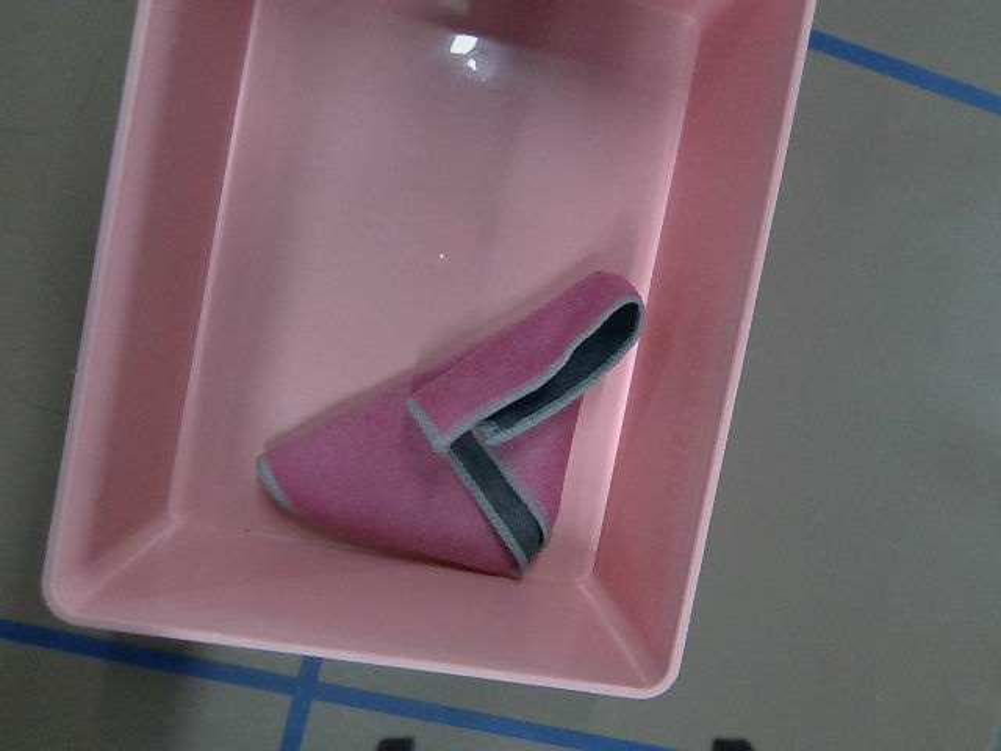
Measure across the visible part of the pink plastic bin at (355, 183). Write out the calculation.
Real span: about 24.5 cm
Edges: (98, 255), (740, 361)
Span in the image = sqrt((740 - 98)^2 + (361 - 255)^2) = 651 px
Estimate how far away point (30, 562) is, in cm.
35.7
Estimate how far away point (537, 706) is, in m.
0.394
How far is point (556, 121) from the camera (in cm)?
37.2
